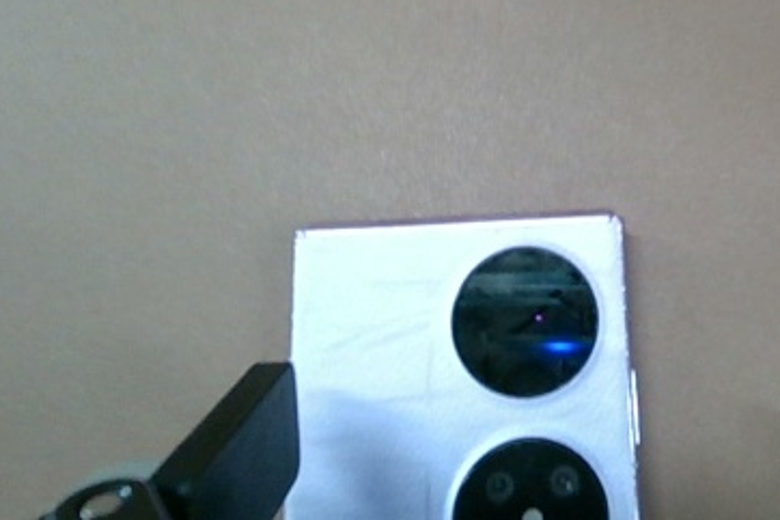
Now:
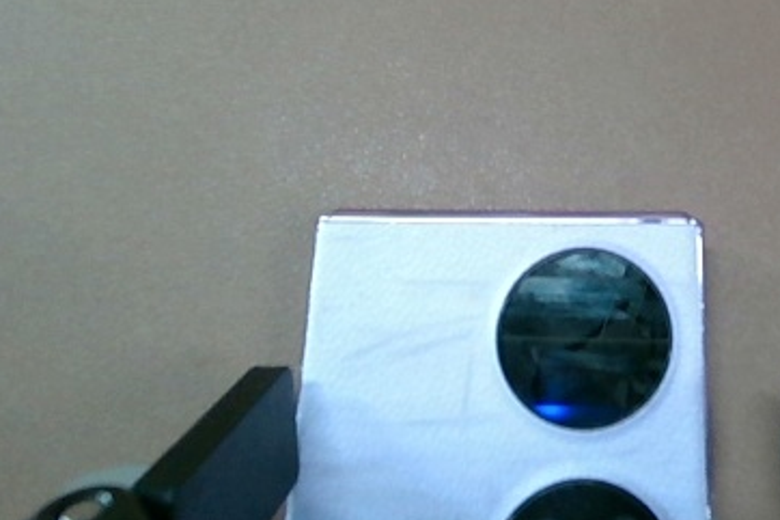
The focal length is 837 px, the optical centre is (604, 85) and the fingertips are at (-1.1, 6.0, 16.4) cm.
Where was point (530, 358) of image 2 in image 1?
[480, 341]
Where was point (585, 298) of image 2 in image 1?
[523, 289]
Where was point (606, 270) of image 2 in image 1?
[541, 265]
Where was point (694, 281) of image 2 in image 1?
[616, 269]
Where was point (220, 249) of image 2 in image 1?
[213, 260]
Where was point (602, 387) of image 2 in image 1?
[540, 362]
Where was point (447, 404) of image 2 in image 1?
[413, 383]
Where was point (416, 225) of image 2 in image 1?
[381, 234]
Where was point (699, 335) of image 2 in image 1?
[621, 313]
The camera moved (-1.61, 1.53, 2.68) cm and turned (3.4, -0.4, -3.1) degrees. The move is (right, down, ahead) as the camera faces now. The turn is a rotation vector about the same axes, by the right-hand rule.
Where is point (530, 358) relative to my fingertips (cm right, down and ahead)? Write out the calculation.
In image 1: (480, 341)
Lens distortion: small
Corrected for the turn = (480, 341) rotated by (-3.4, 0.4, 3.1) degrees = (468, 389)
Disparity in x = 468 − 530 = -62 px
Pixels from centre = 468 − 604 = -136 px
Depth = (focal length × move right − pixels from centre × move ahead) / disparity = (837 × (-1.61) − (-136) × 2.68) / (-62) = (-1347.57 − (-364.48)) / (-62) = -983.09 / (-62) = 15.9 cm
Right of the camera = (x − centre x) × depth / focal length = (530 − 604) × 15.9 / 837 = -1.4 cm
Down from the camera = (y − centre y) × depth / focal length = (358 − 85) × 15.9 / 837 = 5.2 cm
From the fingertips = (right, down, depth) − fingertips = (-1.4, 5.2, 15.9) − (-1.1, 6.0, 16.4) = (-0.3, -0.8, -0.5) cm
Between the fingers? yes
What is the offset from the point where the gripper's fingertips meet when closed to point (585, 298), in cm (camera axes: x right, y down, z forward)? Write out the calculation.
In image 1: (523, 289)
Lens distortion: small
Corrected for the turn = (523, 289) rotated by (-3.4, 0.4, 3.1) degrees = (515, 338)
Disparity in x = 515 − 585 = -70 px
Pixels from centre = 515 − 604 = -89 px
Depth = (focal length × move right − pixels from centre × move ahead) / disparity = (837 × (-1.61) − (-89) × 2.68) / (-70) = (-1347.57 − (-238.52)) / (-70) = -1109.05 / (-70) = 15.8 cm
Right of the camera = (x − centre x) × depth / focal length = (585 − 604) × 15.8 / 837 = -0.4 cm
Down from the camera = (y − centre y) × depth / focal length = (298 − 85) × 15.8 / 837 = 4.0 cm
From the fingertips = (right, down, depth) − fingertips = (-0.4, 4.0, 15.8) − (-1.1, 6.0, 16.4) = (0.7, -2.0, -0.6) cm
Between the fingers? no
